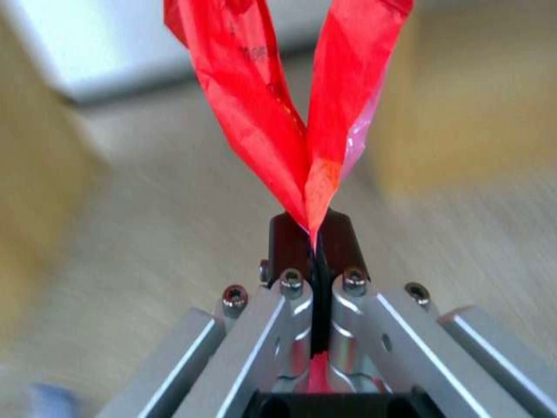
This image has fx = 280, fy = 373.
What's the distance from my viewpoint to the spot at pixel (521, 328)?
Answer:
335 mm.
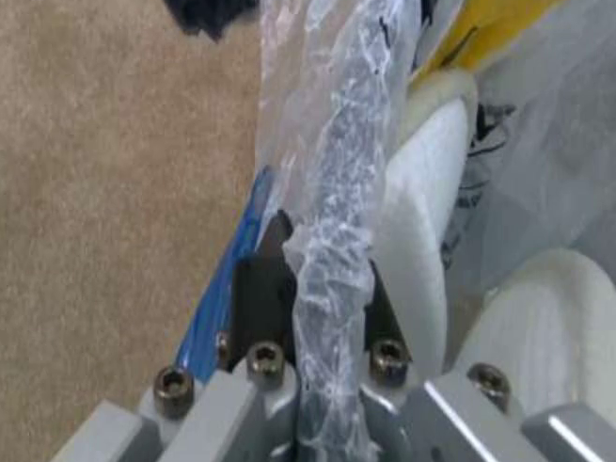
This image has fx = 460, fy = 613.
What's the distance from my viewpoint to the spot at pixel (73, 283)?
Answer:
393 mm.
